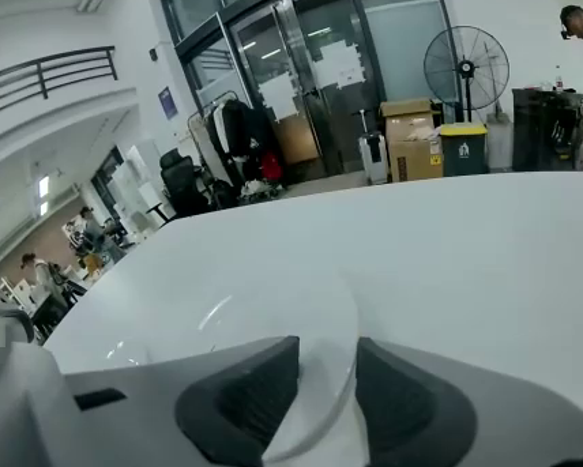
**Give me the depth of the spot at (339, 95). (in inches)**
85.6in

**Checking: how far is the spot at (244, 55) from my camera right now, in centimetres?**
226.9cm

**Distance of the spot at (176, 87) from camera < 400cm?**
Yep

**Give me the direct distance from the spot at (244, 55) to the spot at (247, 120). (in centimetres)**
98.8cm

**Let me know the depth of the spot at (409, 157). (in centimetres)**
155.5cm

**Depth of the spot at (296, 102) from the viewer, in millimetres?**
2418mm

